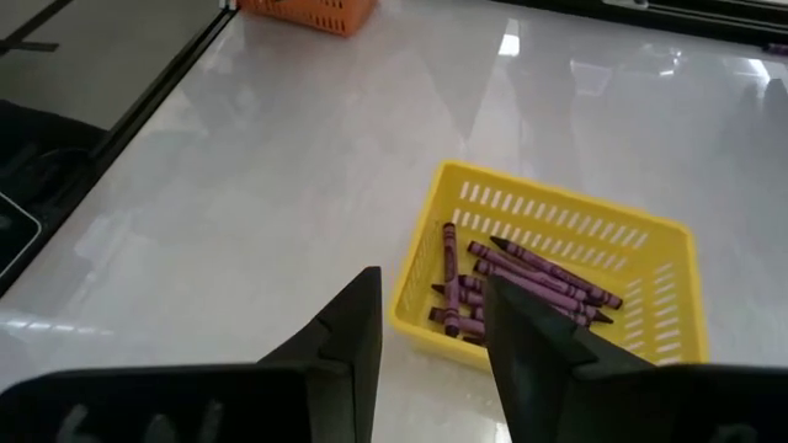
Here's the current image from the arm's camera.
The yellow tray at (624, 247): left or right of the hand?

right

By how much should the gripper move forward to bring its tips level with the yellow tray in centimetres? Digits only.

13.2

What distance lies between the purple crayon at (521, 252) and the tips of the gripper in centimetres? Digits only.

17.0

